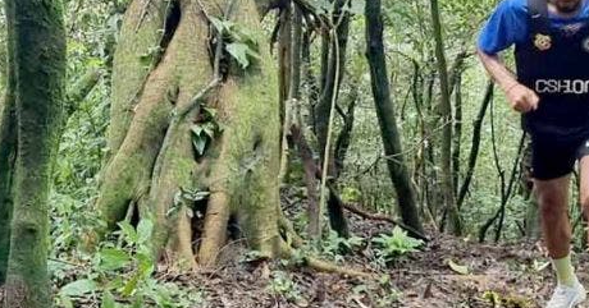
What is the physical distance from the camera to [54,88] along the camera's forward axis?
3.53 meters

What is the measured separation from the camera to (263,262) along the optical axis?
6330mm

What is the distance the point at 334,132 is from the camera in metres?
14.9

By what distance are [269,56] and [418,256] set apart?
244cm

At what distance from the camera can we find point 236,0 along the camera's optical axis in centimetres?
720

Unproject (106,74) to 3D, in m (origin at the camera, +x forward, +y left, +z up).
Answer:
(8.74, 1.78, 0.76)

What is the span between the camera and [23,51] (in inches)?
136

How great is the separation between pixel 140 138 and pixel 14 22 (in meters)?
3.17

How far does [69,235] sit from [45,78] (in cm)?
217

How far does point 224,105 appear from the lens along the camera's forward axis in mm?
6815

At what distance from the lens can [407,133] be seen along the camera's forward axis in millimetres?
18834

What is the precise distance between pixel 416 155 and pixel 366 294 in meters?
9.59

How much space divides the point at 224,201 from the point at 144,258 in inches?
72.3

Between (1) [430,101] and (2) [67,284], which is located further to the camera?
(1) [430,101]

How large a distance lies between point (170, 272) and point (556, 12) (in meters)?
2.81

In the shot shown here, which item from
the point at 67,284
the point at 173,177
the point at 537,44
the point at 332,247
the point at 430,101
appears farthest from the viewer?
the point at 430,101

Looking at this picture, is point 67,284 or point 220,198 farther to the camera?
point 220,198

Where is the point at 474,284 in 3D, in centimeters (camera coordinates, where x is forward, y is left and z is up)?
(737, -142, -103)

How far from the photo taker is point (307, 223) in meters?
7.85

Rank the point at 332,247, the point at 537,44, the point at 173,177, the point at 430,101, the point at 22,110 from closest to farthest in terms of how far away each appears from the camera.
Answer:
the point at 22,110, the point at 537,44, the point at 173,177, the point at 332,247, the point at 430,101

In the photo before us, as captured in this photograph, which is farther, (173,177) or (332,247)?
(332,247)

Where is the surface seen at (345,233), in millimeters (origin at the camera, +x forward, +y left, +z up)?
(8022, -436, -683)

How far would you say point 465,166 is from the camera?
67.8 ft
